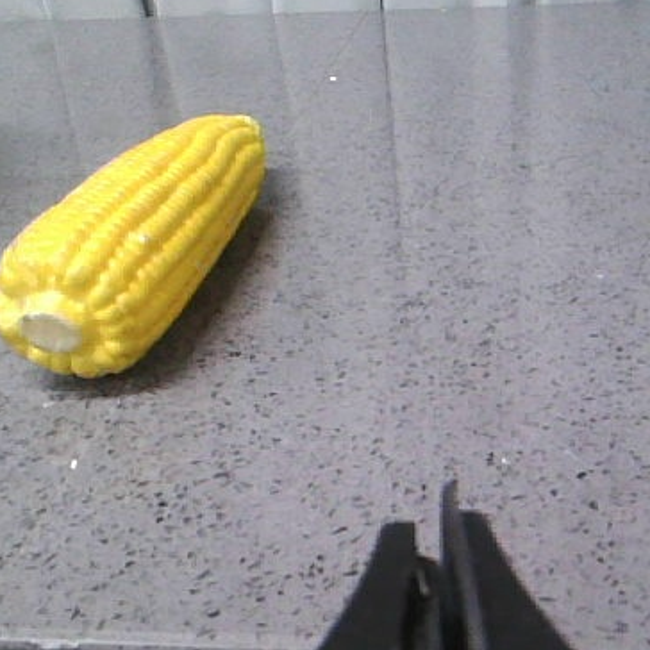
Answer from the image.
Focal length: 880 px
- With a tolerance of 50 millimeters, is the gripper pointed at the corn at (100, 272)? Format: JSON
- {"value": false}
